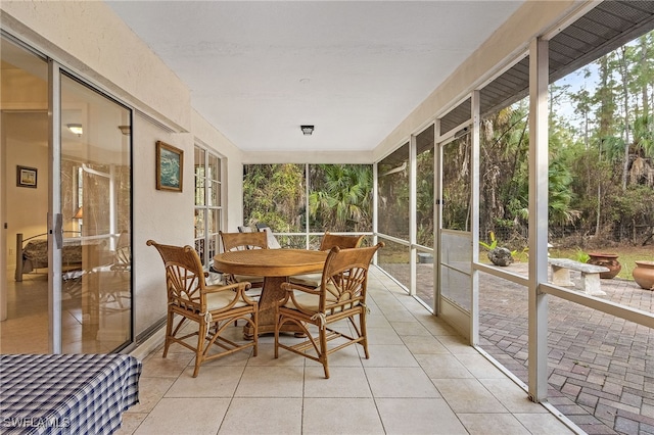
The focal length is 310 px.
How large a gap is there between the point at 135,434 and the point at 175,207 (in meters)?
2.19

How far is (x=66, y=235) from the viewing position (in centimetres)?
193

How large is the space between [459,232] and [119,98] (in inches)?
124

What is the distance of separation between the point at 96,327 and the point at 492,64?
11.5 ft

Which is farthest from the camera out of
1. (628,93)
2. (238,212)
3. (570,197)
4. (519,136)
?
(238,212)

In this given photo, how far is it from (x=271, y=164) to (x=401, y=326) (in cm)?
473

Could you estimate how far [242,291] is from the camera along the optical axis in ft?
7.99

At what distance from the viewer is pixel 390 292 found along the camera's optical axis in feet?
15.4

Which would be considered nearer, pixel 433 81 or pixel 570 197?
pixel 570 197

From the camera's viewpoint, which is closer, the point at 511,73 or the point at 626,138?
the point at 626,138

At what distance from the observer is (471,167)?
2867 millimetres

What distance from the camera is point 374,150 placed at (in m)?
6.65

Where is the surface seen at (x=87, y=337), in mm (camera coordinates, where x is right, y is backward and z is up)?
(-1667, -2176, -835)

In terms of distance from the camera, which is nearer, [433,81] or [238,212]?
[433,81]

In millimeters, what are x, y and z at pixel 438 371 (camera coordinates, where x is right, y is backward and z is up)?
(835, -2334, -1147)

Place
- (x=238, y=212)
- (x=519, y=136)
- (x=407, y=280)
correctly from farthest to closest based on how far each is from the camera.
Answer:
1. (x=238, y=212)
2. (x=407, y=280)
3. (x=519, y=136)

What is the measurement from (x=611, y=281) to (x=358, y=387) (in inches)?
62.3

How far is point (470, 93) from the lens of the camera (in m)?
2.82

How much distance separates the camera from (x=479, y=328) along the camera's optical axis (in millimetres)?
3197

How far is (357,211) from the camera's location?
6.91 m

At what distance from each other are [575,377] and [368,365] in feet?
4.81

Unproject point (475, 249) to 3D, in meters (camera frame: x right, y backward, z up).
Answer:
(1.32, -2.78, -0.29)

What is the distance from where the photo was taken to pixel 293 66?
278 centimetres
